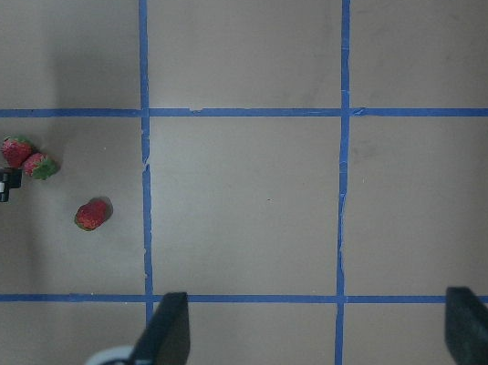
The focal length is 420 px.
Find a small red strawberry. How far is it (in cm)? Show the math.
Pixel: (16, 148)
Endpoints: (4, 140), (26, 159)
Size in pixels = √((26 − 4)² + (159 − 140)²) = 29 px
Real size ≈ 3.3 cm
Depth = focal length × real size / size in pixels = 420 × 3.3 / 29 = 47.8 cm
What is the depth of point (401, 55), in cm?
51.0
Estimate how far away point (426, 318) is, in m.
0.55
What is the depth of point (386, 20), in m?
0.51
